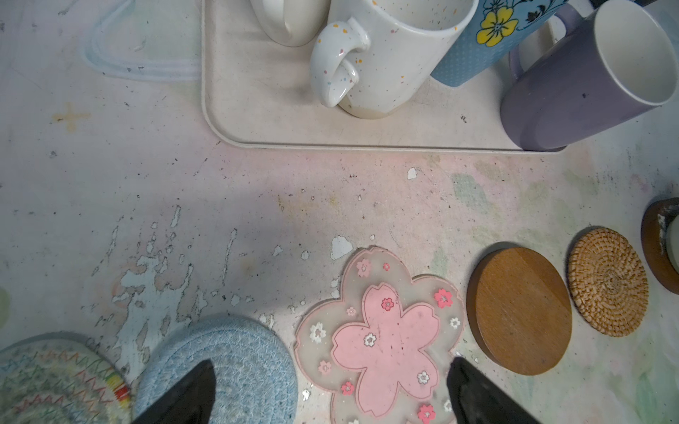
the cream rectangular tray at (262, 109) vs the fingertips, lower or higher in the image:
higher
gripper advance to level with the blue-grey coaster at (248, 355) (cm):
6
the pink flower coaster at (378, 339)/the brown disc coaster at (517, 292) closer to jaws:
pink flower coaster
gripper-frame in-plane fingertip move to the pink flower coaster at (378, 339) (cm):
4 right, then 8 down
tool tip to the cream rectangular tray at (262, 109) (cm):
20
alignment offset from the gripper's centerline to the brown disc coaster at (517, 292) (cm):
18 right, then 7 down
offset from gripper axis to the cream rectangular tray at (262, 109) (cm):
6 left, then 8 up
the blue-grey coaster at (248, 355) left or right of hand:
left
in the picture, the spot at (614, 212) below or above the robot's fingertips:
above
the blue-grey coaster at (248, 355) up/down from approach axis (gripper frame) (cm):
7 down
